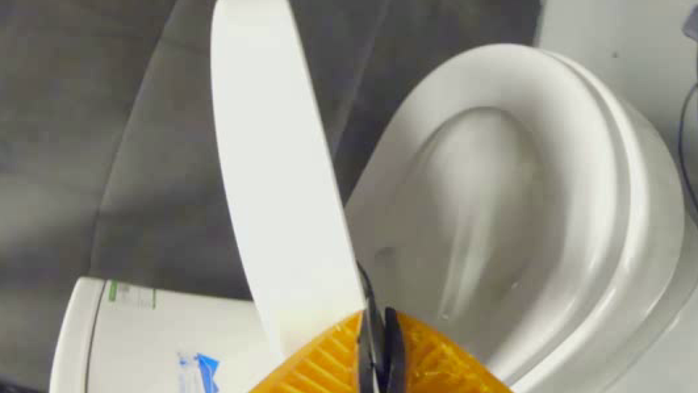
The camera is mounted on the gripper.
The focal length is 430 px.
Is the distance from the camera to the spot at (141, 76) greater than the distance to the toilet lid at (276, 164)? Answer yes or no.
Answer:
Yes.
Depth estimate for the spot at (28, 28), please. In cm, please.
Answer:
Approximately 48.4 centimeters.
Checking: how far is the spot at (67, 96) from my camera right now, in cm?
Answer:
Around 55.4 centimeters.
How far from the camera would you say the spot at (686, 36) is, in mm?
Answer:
Around 436 millimeters.
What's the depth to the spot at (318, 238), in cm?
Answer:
It's about 13.9 centimeters away.
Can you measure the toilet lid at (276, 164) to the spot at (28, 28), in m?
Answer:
Roughly 0.655 meters in a straight line.
